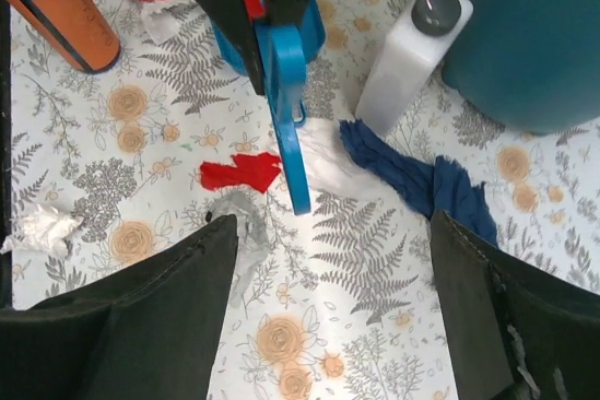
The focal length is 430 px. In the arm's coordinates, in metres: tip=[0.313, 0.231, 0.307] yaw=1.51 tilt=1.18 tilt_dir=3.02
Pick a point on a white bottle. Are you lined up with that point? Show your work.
White bottle: pixel (419, 39)
Spot straight below the gripper: (298, 275)
Error right in the image: about 0.079 m
Error up in the image: about 0.164 m
Image right, in the arm's axes = (cos(yaw), sin(yaw)) = (cos(1.51), sin(1.51)) = (0.061, 0.998)
Image up, in the arm's axes = (-sin(yaw), cos(yaw)) = (-0.998, 0.061)
Move = error right * image right + error up * image up = 0.079 * (0.061, 0.998) + 0.164 * (-0.998, 0.061) = (-0.159, 0.089) m
Target = tip + move = (0.313, 0.231) + (-0.159, 0.089) = (0.154, 0.320) m
Length of the move = sqrt((-0.159)^2 + 0.089^2) = 0.182 m
Lined up (within 0.02 m)? 0.182 >= 0.02, so no
